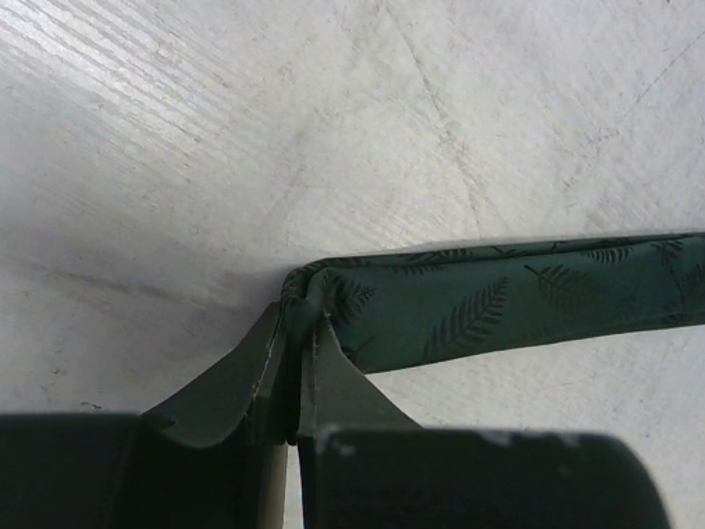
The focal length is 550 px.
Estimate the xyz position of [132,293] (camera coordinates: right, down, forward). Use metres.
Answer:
(-0.054, 0.007, 0.131)

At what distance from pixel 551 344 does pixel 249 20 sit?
0.529 feet

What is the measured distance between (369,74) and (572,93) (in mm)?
81

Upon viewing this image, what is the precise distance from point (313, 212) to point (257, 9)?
0.05 meters

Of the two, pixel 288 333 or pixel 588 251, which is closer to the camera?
pixel 288 333

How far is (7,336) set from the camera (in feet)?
0.39

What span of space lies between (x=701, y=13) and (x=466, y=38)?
0.378ft

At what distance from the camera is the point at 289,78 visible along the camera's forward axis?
138 mm

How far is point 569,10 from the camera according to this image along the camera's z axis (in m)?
0.18

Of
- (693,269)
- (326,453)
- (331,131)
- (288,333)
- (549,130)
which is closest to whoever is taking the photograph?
(326,453)

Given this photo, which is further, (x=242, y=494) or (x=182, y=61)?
(x=182, y=61)

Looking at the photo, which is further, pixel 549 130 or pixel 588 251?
pixel 588 251

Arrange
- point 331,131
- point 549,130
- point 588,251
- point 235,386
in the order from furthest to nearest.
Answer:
point 588,251, point 549,130, point 331,131, point 235,386

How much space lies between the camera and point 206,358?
145 millimetres

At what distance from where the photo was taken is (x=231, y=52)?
0.13 meters

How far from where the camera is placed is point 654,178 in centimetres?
22.4

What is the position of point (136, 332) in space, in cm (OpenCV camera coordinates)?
(-5.4, 1.7, 13.3)

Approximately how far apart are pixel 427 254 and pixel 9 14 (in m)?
0.12

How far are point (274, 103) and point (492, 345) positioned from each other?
114 mm

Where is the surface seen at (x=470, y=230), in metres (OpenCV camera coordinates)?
(0.038, -0.011, 0.181)

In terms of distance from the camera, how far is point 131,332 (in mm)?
133

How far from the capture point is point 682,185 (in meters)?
0.23

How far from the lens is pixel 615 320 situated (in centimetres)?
22.3
